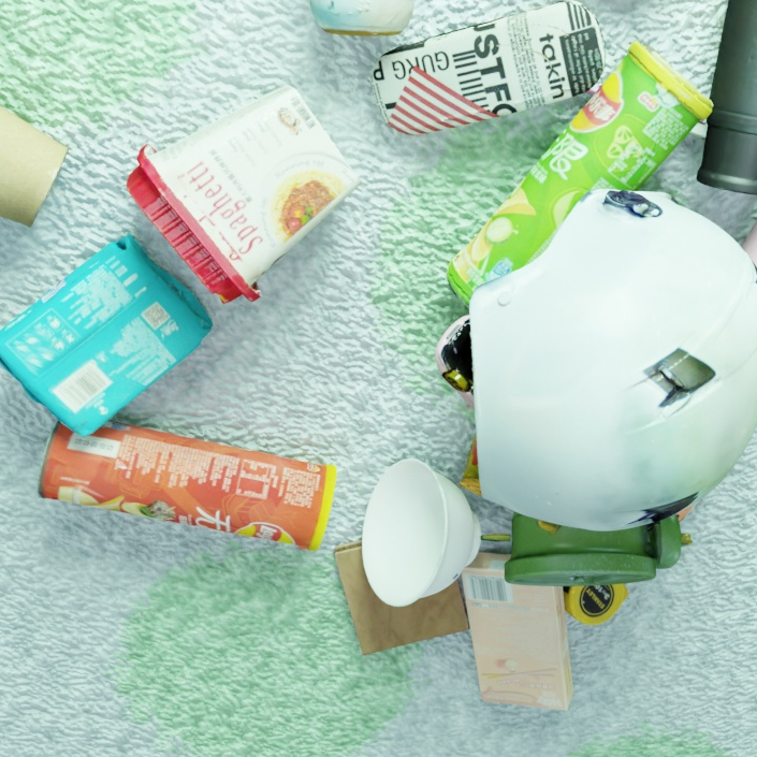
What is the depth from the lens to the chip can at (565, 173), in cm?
70.4
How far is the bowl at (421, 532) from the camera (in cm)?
81.3
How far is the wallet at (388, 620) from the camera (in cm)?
87.7
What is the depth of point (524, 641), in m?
0.877
